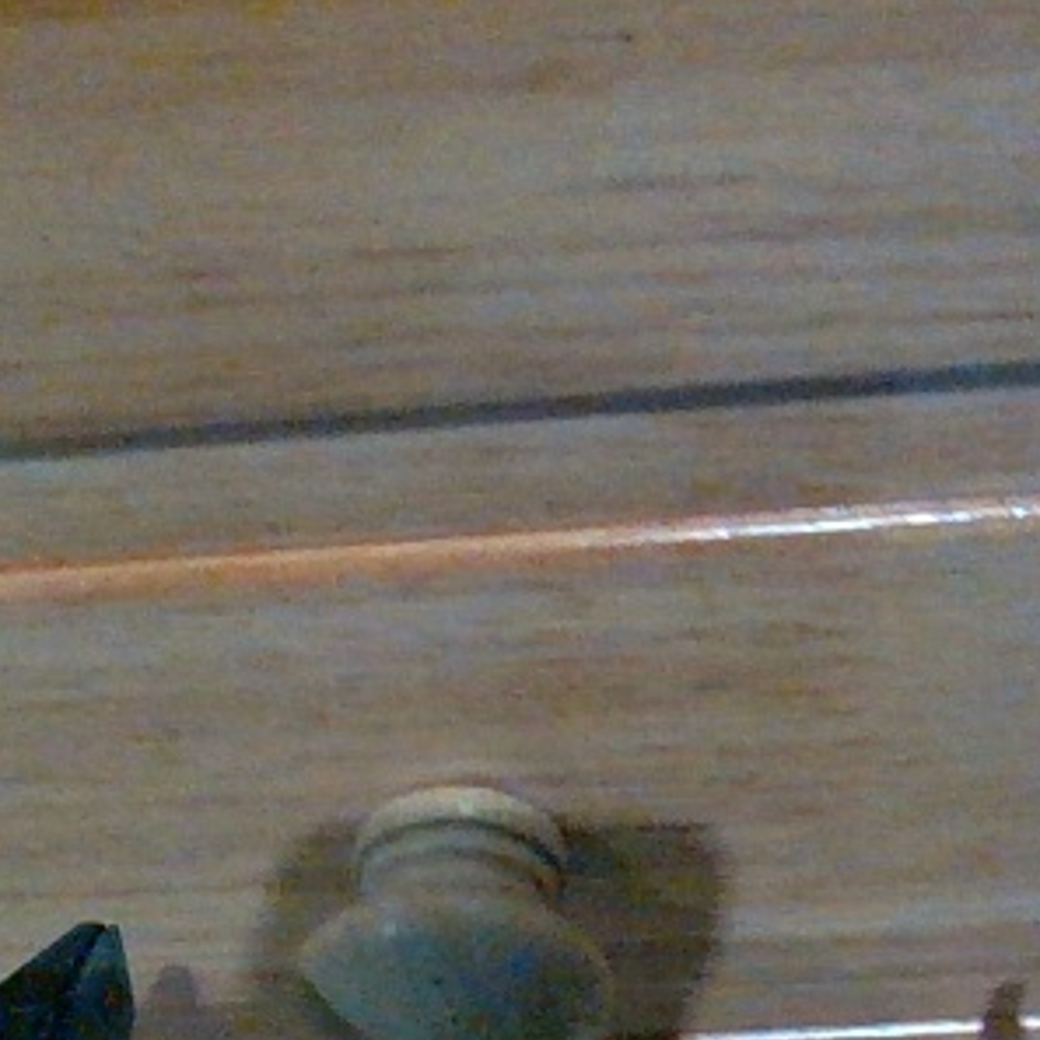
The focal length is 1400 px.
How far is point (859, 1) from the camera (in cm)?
6.9
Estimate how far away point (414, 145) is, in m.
0.074
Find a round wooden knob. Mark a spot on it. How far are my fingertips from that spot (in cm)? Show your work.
Where the fingertips would meet: at (678, 987), depth ~ 10.2 cm
Round wooden knob: at (453, 978), depth ~ 10.1 cm
Forward = object depth - fingertip depth = 10.1 - 10.2 = -0.1 cm
Right of the fingertips ~ -1.6 cm
Down from the fingertips ~ -0.1 cm
Straight-line distance = sqrt(forward**2 + right**2 + down**2) = sqrt((-0.1)**2 + (-1.6)**2 + (-0.1)**2) = 1.6 cm
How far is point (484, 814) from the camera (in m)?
0.107
